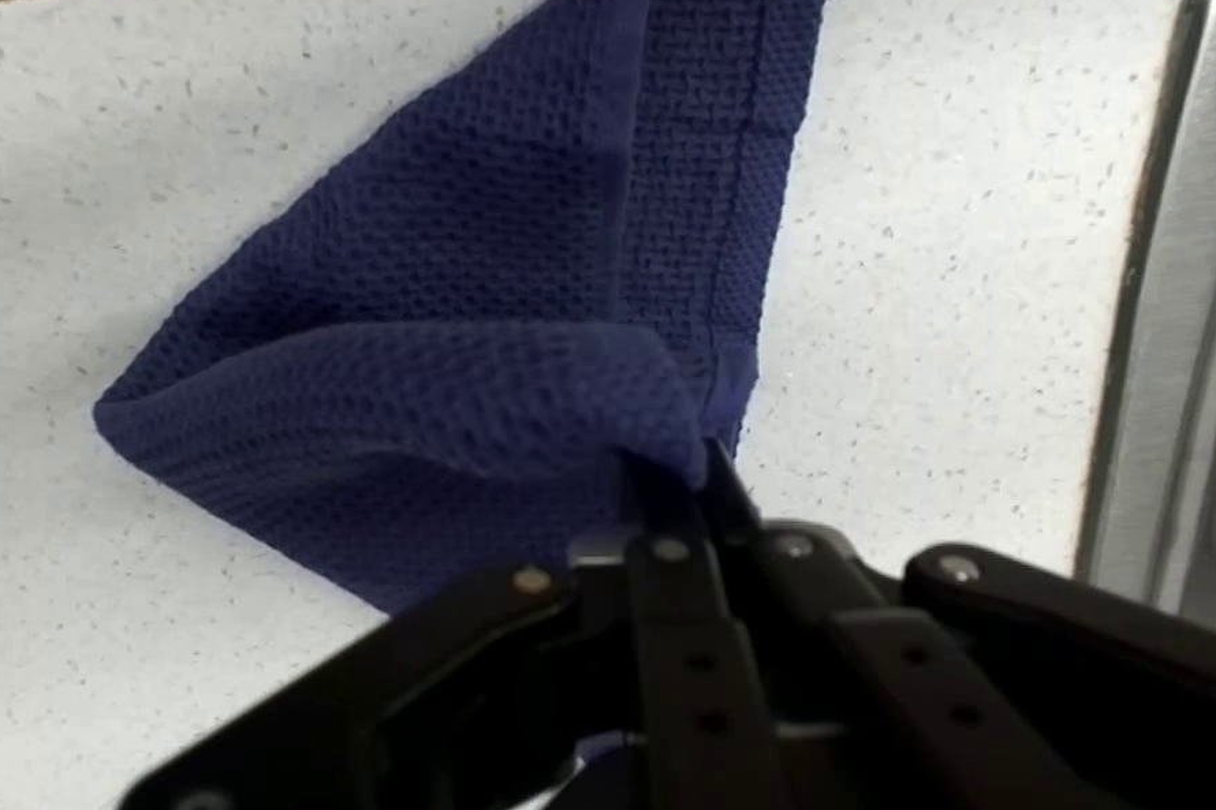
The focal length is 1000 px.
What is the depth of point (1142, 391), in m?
0.336
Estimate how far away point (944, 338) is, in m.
0.320
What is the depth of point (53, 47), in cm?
25.3
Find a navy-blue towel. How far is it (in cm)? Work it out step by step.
Location: (409, 291)
Edge pixels: (262, 539), (809, 73)
Span in the image = sqrt((809 - 262)**2 + (539 - 73)**2) = 719 px
Actual span ~ 20.7 cm
Distance from the camera = focal length * actual span / span in the image = 1000 * 20.7 / 719 = 28.8 cm
